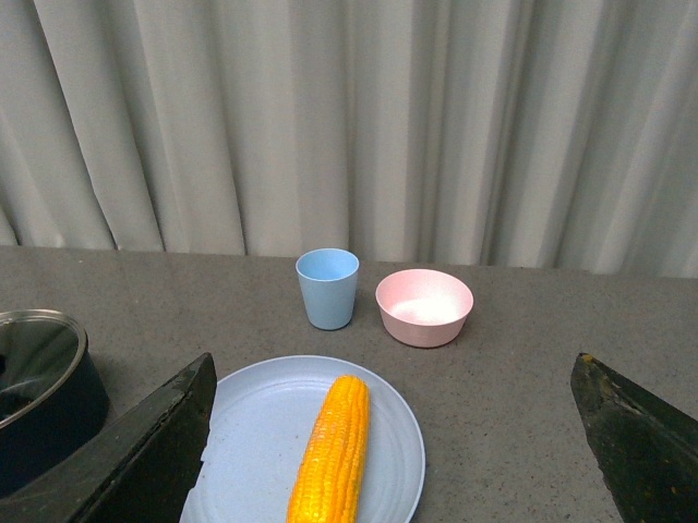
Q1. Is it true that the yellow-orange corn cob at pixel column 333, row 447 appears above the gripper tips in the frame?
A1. no

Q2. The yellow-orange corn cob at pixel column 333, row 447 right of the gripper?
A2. no

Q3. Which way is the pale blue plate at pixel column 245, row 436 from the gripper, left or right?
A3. left

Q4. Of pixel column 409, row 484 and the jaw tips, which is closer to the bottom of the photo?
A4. pixel column 409, row 484

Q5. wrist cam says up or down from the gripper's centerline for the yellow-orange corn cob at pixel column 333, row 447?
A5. down

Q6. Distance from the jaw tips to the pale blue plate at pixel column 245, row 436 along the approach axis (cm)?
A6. 19.8

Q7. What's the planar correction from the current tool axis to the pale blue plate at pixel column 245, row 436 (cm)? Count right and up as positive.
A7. [-10.7, -27.4]

